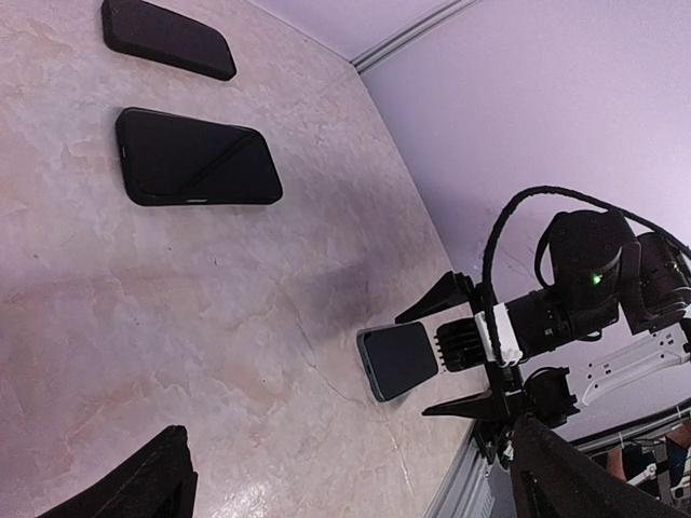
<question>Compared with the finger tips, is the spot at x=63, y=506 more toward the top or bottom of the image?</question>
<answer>bottom</answer>
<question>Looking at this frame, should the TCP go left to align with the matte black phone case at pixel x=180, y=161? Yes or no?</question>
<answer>yes</answer>
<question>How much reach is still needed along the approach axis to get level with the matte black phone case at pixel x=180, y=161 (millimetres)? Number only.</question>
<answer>192</answer>
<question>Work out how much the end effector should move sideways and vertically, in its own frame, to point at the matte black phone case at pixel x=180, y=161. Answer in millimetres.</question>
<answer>left: 118; up: 41</answer>
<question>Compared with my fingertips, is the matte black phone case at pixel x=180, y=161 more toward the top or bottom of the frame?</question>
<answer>top</answer>
